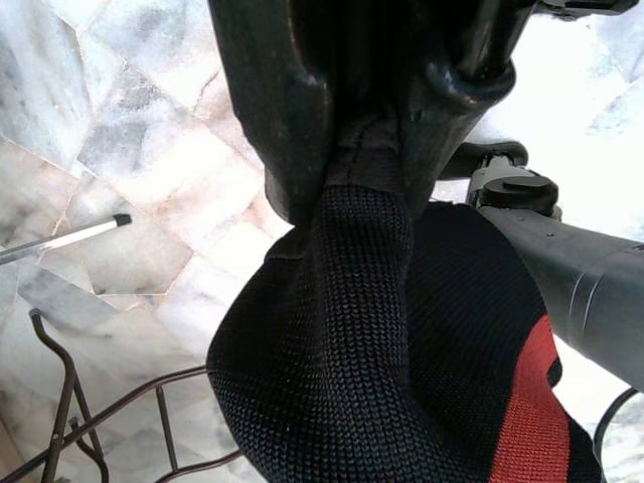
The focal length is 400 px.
camera-to-point at (84, 281) distance:
97.0 cm.
sensor-to-point at (65, 239) distance:
80.4 cm.
depth margin the point at (21, 105) over the point at (621, 353):
58.1 cm.
